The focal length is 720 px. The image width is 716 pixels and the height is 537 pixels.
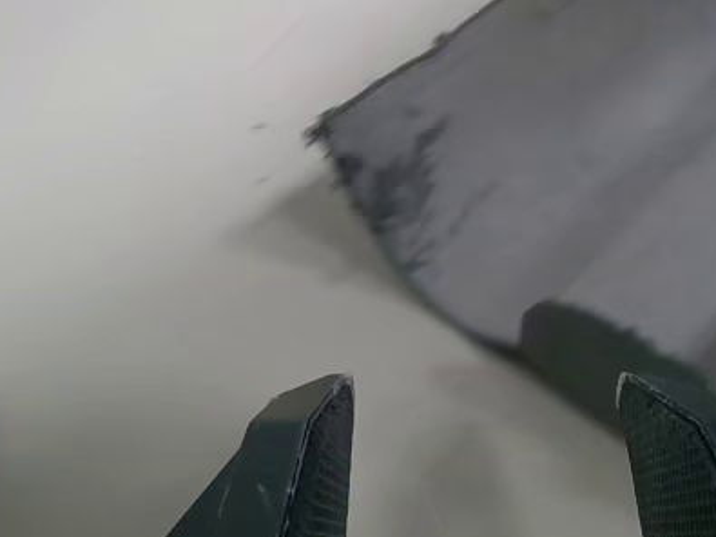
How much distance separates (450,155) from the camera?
178mm

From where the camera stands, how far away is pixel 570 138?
7.31 inches

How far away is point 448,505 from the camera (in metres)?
0.123

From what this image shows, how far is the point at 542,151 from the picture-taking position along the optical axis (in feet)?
0.600

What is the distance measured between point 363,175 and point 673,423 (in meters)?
0.105

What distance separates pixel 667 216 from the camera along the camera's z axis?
0.542 feet

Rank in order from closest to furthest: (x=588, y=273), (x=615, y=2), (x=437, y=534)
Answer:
(x=437, y=534), (x=588, y=273), (x=615, y=2)

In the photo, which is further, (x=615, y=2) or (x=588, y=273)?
(x=615, y=2)

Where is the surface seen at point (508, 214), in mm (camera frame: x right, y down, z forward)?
(36, -13, 171)

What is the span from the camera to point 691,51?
203mm

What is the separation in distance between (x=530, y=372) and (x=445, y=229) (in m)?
0.043

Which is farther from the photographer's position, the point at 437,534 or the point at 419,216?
the point at 419,216

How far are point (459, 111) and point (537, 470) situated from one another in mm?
93

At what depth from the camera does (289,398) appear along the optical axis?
9.9 centimetres

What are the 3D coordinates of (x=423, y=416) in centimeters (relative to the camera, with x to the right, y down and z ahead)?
(1.3, 2.9, 13.7)

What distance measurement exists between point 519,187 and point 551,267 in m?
0.026

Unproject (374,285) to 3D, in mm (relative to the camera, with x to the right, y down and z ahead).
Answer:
(4, 4, 161)

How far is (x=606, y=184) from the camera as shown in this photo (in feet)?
0.578

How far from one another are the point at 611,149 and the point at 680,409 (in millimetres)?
120

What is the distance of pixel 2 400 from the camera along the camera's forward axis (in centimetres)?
15.6

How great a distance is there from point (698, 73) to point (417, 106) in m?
0.087

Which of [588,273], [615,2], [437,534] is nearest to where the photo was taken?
[437,534]
